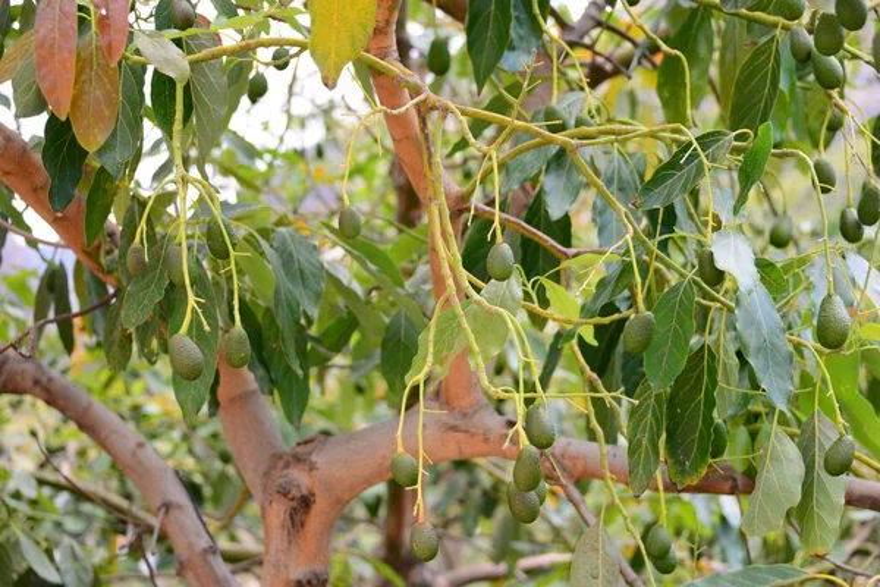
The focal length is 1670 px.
- How long is the avocado at pixel x=832, y=323 at its longest point (cm)? Spell it out.
- Five centimetres
- For the yellowing leaf at pixel x=94, y=96, is its width over 1 centimetre? Reply YES or NO.
- YES
- 1 centimetre wide hole, the avocado at pixel x=832, y=323 pass or not
Reply YES or NO.
- NO
- What is the length of the green leaf at pixel x=201, y=341 at its widest or tallest, whichever is longer (cm)? Spell it out.
- Fifteen centimetres
- Before the grasp: does the green leaf at pixel x=201, y=341 fit within a 6 centimetres grip aperture? Reply YES or NO.
- YES
